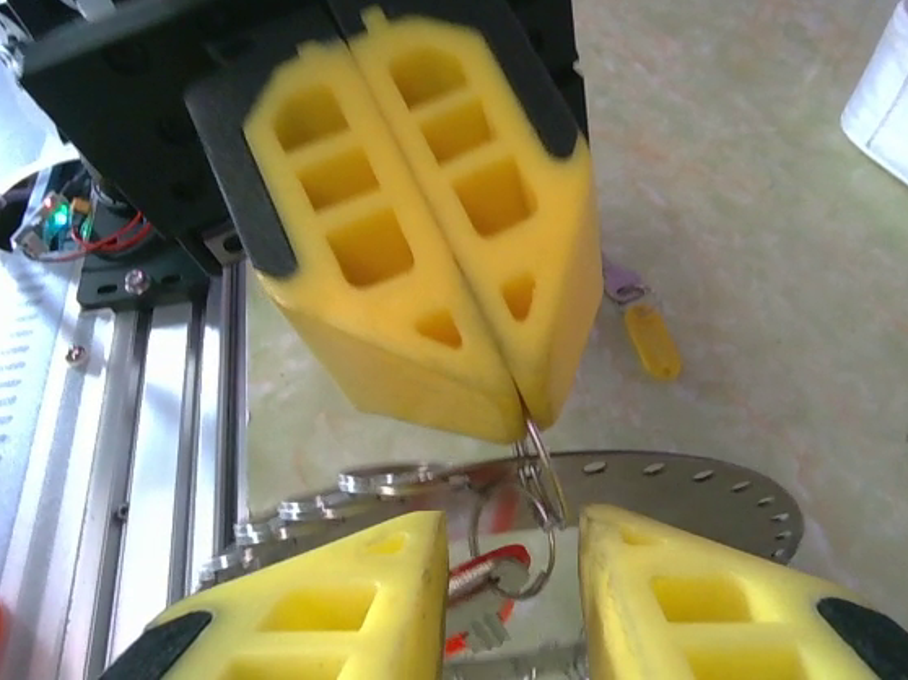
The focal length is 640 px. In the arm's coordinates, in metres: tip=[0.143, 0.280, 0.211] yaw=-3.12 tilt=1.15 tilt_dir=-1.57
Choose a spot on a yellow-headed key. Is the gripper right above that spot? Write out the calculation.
Yellow-headed key: pixel (651, 344)
Spot straight below the gripper: below the picture
Error right in the picture ≈ 0.089 m
Error up in the picture ≈ 0.176 m
Picture right, in the arm's axes = (cos(yaw), sin(yaw)) = (cos(-3.12), sin(-3.12)) = (-1.000, -0.022)
Picture up, in the arm's axes = (-sin(yaw), cos(yaw)) = (0.022, -1.000)
Move = error right × picture right + error up × picture up = 0.089 × (-1.000, -0.022) + 0.176 × (0.022, -1.000) = (-0.085, -0.178) m
New position = tip + move = (0.143, 0.280) + (-0.085, -0.178) = (0.058, 0.102) m
Length of the move = √((-0.085)² + (-0.178)²) = 0.197 m
Lined up (within 0.02 m)? 0.197 ≥ 0.02, so no
